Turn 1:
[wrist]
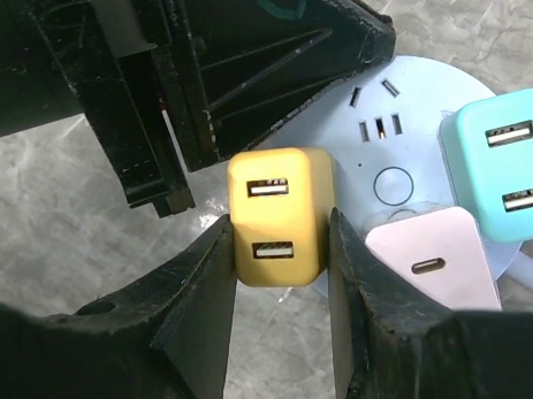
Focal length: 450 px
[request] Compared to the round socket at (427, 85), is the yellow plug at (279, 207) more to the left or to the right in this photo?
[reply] left
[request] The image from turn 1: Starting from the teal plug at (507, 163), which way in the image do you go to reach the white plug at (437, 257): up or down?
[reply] down
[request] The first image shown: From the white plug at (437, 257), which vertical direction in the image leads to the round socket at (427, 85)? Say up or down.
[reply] up
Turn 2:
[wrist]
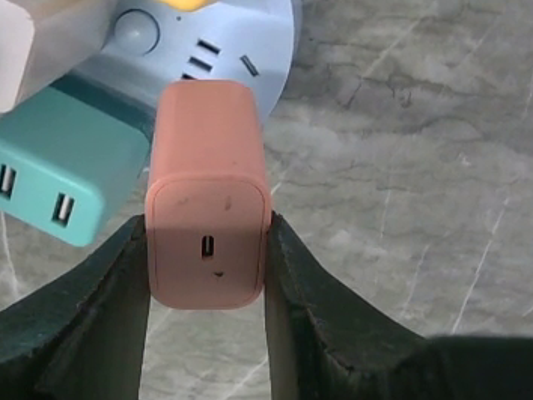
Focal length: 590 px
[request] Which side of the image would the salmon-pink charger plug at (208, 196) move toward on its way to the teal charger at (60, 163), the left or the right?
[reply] left
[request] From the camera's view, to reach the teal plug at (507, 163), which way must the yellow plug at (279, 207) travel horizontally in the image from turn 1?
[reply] right
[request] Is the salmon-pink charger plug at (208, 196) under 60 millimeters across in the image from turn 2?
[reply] yes
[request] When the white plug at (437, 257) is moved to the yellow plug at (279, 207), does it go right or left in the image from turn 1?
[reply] left
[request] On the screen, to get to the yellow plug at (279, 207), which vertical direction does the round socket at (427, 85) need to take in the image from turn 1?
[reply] down
